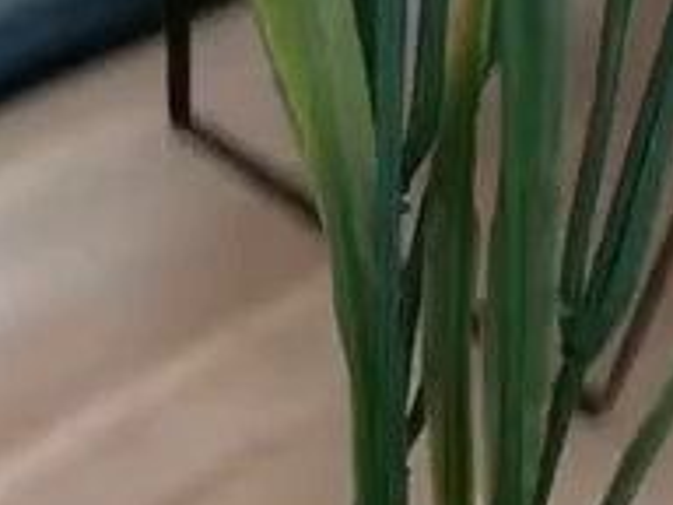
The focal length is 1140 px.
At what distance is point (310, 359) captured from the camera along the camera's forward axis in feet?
1.200

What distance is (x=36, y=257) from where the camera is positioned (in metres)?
0.388

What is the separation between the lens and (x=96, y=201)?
41.3 cm

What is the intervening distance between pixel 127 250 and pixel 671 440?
0.622ft

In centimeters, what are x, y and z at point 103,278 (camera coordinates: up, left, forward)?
(-0.9, 8.0, 38.4)

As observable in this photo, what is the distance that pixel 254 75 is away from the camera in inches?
18.78

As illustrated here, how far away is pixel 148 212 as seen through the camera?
1.346 feet

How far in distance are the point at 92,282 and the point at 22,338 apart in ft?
0.111

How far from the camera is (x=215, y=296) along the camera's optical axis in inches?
15.09

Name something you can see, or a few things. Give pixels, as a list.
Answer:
- stems [443,292]

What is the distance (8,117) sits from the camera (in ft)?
1.459

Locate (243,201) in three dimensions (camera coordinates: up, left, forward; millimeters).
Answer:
(18, 35, 420)

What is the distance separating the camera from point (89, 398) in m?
0.346
